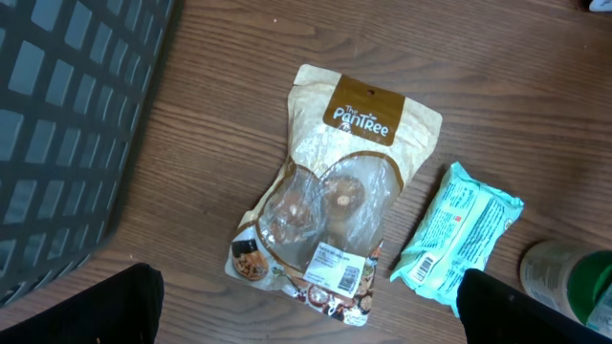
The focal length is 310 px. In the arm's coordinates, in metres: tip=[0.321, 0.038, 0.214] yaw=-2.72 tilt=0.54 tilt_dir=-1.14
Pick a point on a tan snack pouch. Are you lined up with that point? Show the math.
Tan snack pouch: pixel (307, 243)
Where the gripper would land: (306, 226)
Gap right in the picture ≈ 0.001 m
Gap up in the picture ≈ -0.014 m
Picture right, in the arm's axes = (cos(yaw), sin(yaw)) = (cos(-2.72), sin(-2.72)) = (-0.912, -0.409)
Picture up, in the arm's axes = (-sin(yaw), cos(yaw)) = (0.409, -0.912)
Move = gap right × picture right + gap up × picture up = 0.001 × (-0.912, -0.409) + (-0.014) × (0.409, -0.912) = (-0.007, 0.012) m
New position = tip + move = (0.321, 0.038) + (-0.007, 0.012) = (0.314, 0.050) m
Length of the move = √((-0.007)² + 0.012²) = 0.014 m
Lined up (within 0.02 m)? 0.014 < 0.02, so yes
